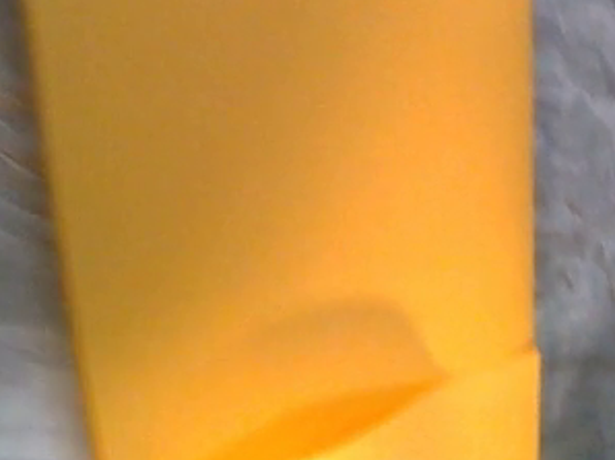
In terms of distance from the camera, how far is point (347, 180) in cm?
14.5

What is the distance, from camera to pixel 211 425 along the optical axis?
0.134 m

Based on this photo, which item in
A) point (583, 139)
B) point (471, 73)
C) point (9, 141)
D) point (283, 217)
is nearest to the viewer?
point (9, 141)

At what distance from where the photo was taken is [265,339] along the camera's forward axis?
0.454 ft

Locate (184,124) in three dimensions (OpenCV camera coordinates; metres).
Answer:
(-0.019, -0.016, 0.127)

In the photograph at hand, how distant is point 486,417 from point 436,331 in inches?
1.01

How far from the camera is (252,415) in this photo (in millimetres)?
139

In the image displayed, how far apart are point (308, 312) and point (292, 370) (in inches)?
0.41

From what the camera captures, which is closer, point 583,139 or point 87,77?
point 87,77

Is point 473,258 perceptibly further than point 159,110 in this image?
Yes

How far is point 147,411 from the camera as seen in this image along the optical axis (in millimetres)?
128

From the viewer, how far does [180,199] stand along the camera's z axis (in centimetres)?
12.8

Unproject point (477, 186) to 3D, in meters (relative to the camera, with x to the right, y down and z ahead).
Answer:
(0.035, -0.009, 0.163)

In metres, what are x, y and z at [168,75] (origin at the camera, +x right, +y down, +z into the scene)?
(-0.021, -0.023, 0.125)

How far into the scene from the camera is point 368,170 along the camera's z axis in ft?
0.483

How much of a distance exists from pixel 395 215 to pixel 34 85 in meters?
0.067

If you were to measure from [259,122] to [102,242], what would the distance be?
0.032 meters

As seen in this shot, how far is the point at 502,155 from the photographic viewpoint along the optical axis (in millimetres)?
167

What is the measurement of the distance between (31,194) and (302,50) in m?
0.050

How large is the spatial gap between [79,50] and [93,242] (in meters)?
0.027

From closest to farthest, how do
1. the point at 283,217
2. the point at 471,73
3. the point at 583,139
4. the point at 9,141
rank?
the point at 9,141 → the point at 283,217 → the point at 471,73 → the point at 583,139

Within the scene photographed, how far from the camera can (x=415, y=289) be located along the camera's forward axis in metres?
0.156
